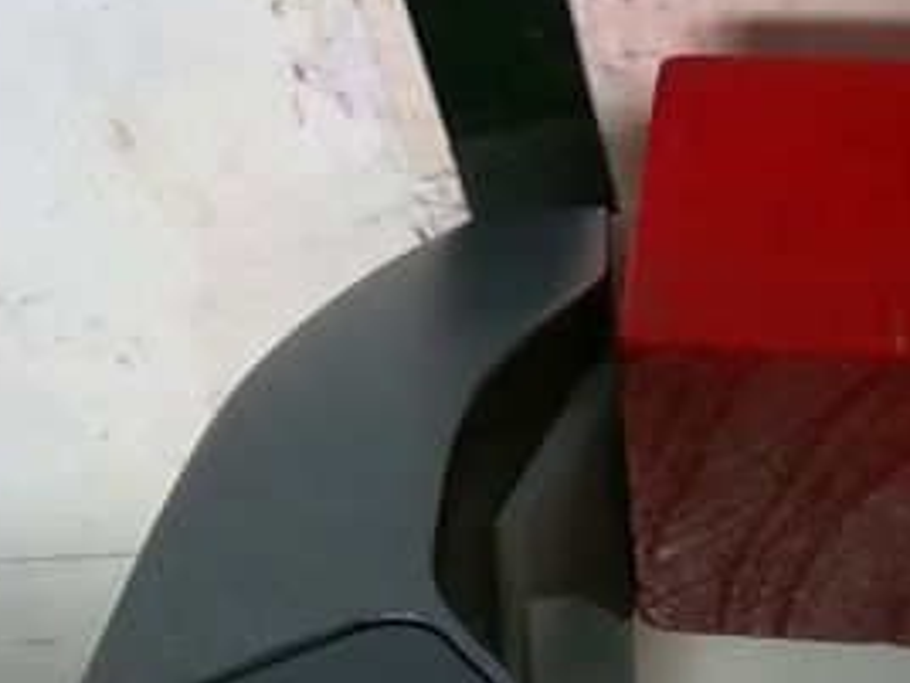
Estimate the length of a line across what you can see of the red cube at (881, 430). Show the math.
Actual span: about 5.2 cm
Edge pixels: (875, 639), (892, 65)
Span in pixels = sqrt((892 - 875)^2 + (639 - 65)^2) = 574 px
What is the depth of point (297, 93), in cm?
15.2
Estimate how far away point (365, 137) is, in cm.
15.5
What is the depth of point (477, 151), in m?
0.155
